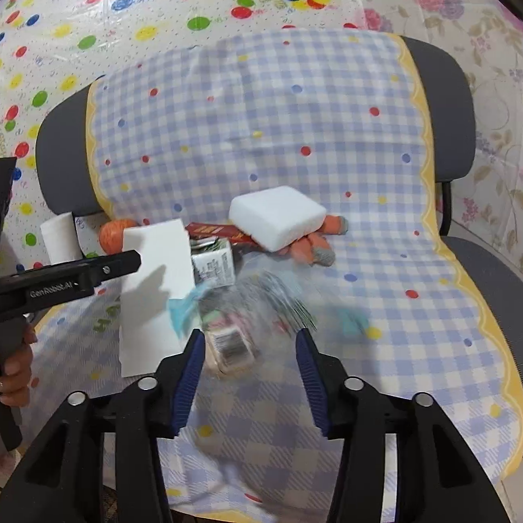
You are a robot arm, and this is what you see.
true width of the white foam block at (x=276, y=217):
3.1 inches.
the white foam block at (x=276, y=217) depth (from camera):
9.9 inches.
